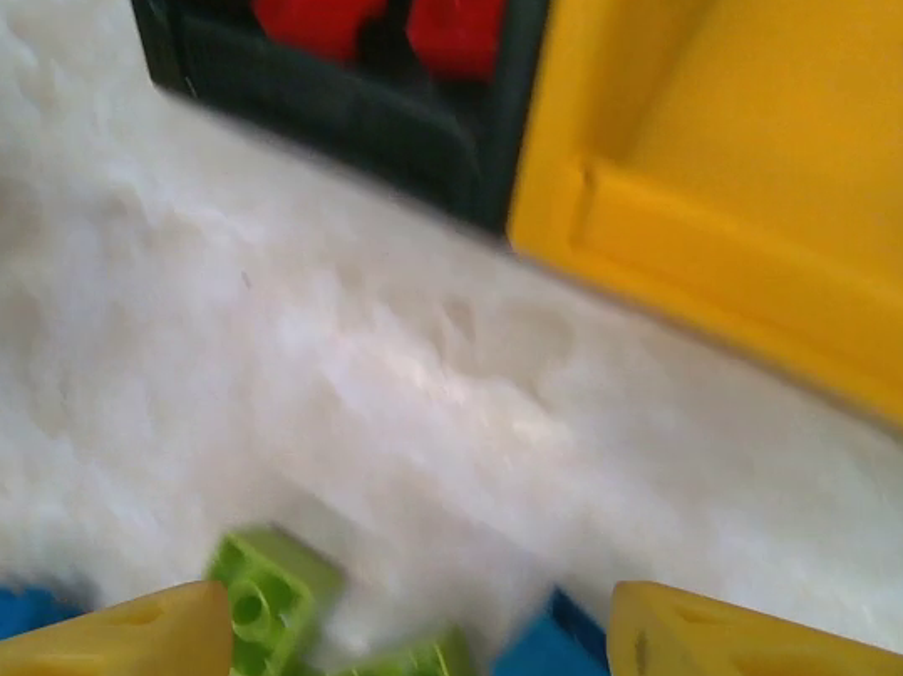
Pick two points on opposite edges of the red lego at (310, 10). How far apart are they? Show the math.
Real span ≈ 4.0 cm
Edges: (253, 10), (384, 10)
Span in the image = 384 - 253 = 131 px
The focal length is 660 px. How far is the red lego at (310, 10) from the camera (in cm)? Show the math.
Distance = focal length · real span / span in the image = 660 · 4.0 / 131 = 20.2 cm
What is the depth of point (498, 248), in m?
0.191
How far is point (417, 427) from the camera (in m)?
0.192
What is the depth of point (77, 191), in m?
0.239
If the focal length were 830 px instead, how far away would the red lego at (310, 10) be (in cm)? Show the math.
Distance = focal length · real span / span in the image = 830 · 4.0 / 131 = 25.3 cm
